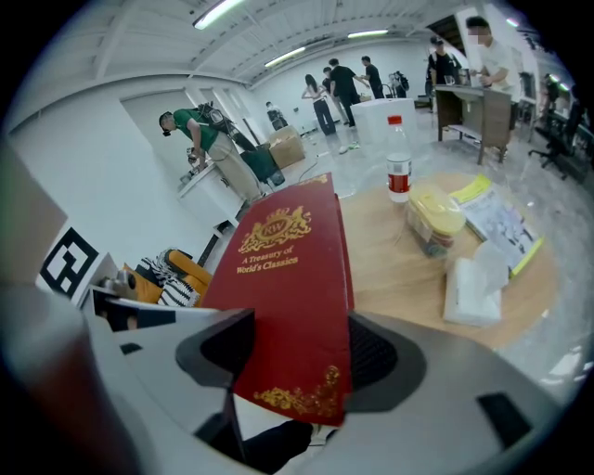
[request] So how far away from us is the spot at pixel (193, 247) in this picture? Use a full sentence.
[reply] The camera sees the spot at pixel (193, 247) at a depth of 146.4 centimetres.
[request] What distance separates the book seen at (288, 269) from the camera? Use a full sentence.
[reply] From where the picture was taken, the book seen at (288, 269) is about 12.7 centimetres away.
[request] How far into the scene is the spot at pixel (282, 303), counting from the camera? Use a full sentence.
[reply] Along the camera's viewing axis, the spot at pixel (282, 303) is 11.3 centimetres out.
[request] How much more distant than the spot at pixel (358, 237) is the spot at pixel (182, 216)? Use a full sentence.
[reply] The camera's distance to the spot at pixel (182, 216) is greater than its distance to the spot at pixel (358, 237) by 104.8 centimetres.
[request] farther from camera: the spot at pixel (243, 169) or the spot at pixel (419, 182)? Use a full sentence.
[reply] Between the spot at pixel (243, 169) and the spot at pixel (419, 182), the object deeper in the scene is the spot at pixel (243, 169).
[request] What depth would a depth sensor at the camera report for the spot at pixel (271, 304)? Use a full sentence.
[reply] The spot at pixel (271, 304) is at a depth of 11.5 centimetres.
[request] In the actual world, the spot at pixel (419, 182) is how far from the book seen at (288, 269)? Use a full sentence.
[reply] The spot at pixel (419, 182) and the book seen at (288, 269) are 48.6 centimetres apart.
